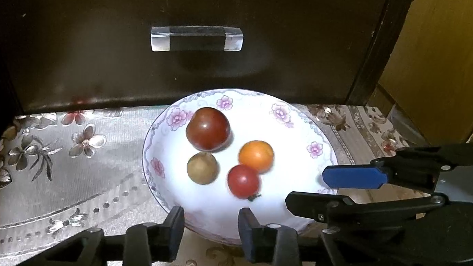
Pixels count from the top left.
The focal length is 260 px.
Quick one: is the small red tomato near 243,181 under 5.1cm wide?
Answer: yes
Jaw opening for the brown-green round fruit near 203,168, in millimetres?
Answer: In reality, the brown-green round fruit near 203,168 is 28mm wide.
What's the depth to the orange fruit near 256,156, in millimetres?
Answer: In camera coordinates, the orange fruit near 256,156 has a depth of 227mm.
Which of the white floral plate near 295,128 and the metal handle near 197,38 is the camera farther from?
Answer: Ranking the white floral plate near 295,128 and the metal handle near 197,38 by depth, the farther comes out as the white floral plate.
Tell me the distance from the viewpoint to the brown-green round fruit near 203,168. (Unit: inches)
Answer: In camera coordinates, the brown-green round fruit near 203,168 has a depth of 8.5in.
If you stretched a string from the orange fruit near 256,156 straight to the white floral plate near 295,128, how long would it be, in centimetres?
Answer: Straight-line distance, the orange fruit near 256,156 to the white floral plate near 295,128: 7.0cm.
